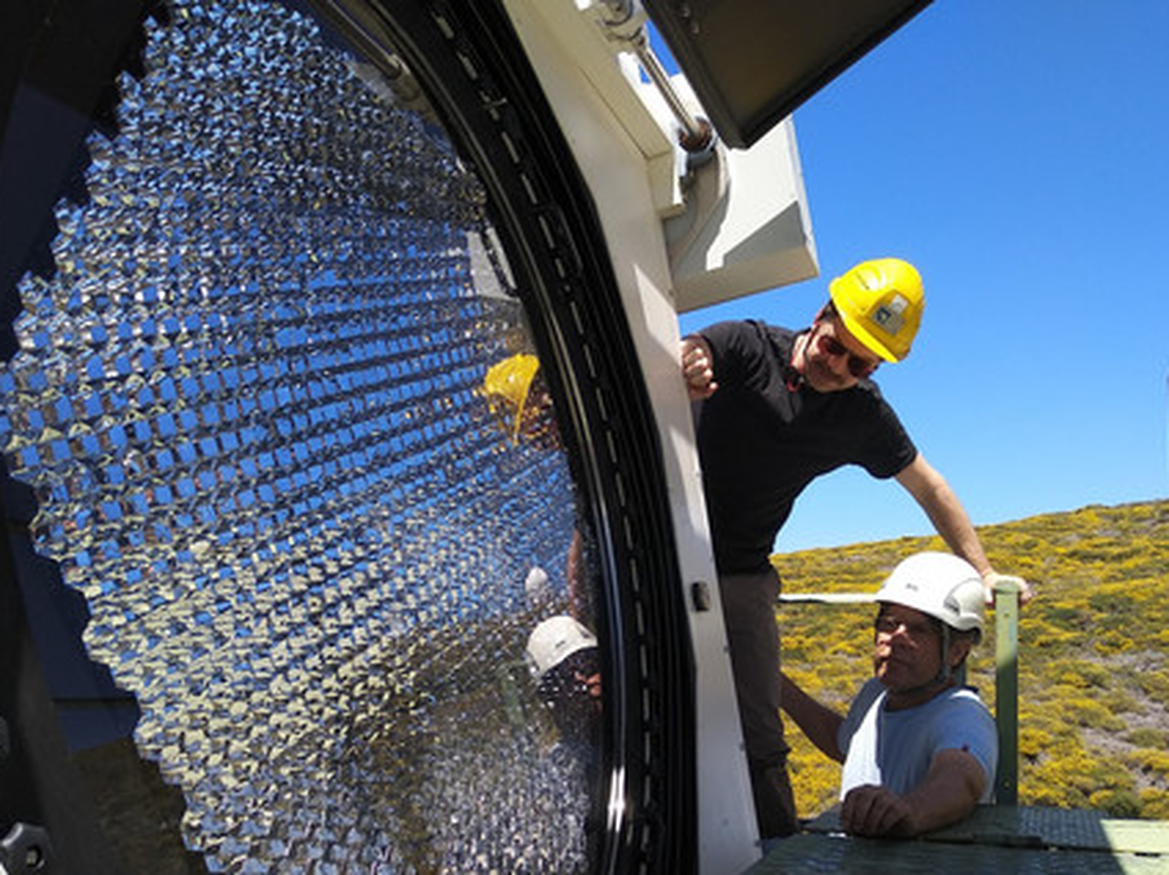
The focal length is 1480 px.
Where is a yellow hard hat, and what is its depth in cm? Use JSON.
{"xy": [881, 306], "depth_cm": 361.1}
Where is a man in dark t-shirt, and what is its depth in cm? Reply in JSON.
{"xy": [793, 447], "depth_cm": 366.1}
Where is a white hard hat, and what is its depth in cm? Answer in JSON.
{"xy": [939, 590], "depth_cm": 358.6}
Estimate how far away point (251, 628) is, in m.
2.123
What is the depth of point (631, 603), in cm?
282.6
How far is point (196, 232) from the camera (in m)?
2.124
